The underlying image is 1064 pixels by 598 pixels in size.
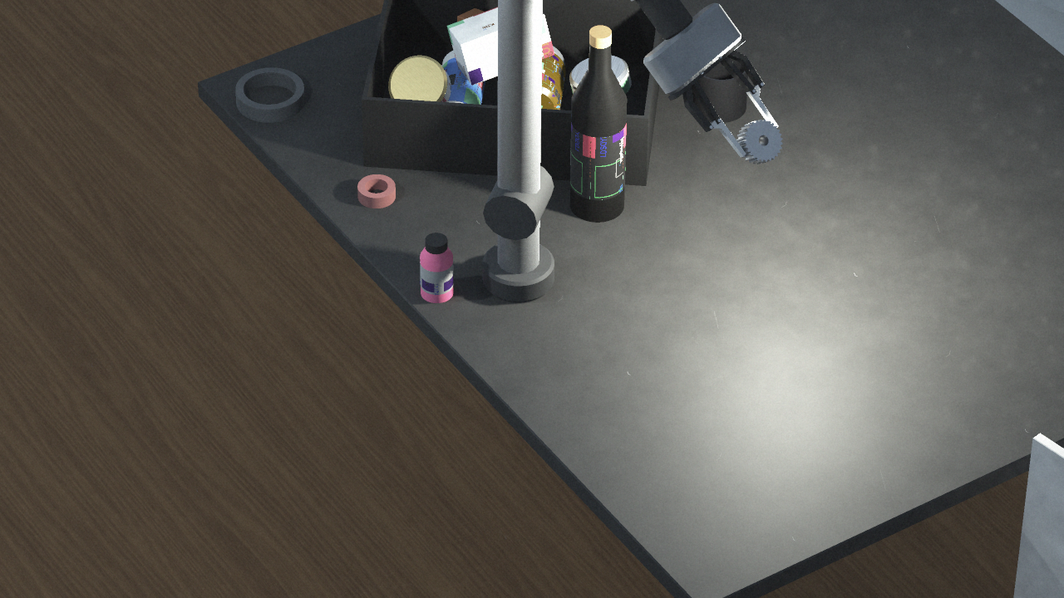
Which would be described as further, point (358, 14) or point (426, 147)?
point (358, 14)

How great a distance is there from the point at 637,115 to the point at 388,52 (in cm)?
44.4

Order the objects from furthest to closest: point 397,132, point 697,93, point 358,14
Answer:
point 358,14, point 397,132, point 697,93

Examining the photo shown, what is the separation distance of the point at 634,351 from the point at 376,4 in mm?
2314

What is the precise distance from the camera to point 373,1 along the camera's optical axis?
24.124 ft

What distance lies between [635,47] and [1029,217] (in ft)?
2.137

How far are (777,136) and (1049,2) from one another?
210.5cm

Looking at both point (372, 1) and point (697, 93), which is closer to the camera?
point (697, 93)

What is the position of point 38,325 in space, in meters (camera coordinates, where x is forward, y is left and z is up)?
(6.638, 0.847, -0.045)

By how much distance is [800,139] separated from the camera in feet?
18.075

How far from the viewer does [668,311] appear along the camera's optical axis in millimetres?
5223

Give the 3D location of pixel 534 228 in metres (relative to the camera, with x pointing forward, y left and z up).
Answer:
(5.149, -0.003, 0.094)

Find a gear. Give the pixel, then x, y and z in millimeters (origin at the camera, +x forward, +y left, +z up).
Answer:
[766,139], at (4991, -303, 205)

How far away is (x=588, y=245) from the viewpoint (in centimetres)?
532.8

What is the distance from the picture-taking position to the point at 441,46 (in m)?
5.668

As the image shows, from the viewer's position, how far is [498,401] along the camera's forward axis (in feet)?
16.724

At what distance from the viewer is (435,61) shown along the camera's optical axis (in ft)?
17.844

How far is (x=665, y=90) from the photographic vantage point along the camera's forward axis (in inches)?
195.05
